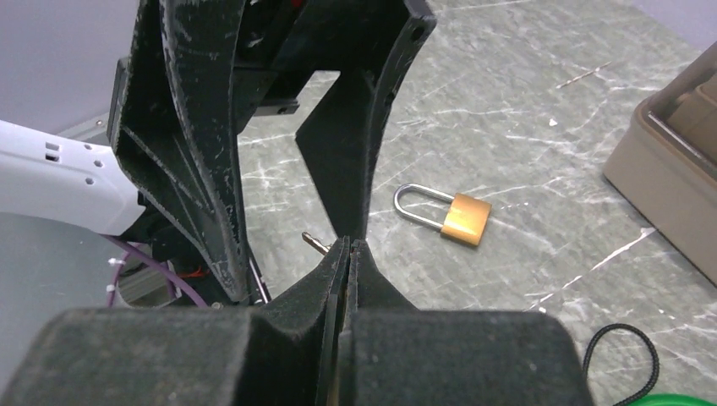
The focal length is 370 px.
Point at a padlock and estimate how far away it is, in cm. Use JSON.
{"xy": [462, 227], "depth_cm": 42.4}
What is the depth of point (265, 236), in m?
0.456
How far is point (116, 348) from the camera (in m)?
0.031
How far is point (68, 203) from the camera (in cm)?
28.1
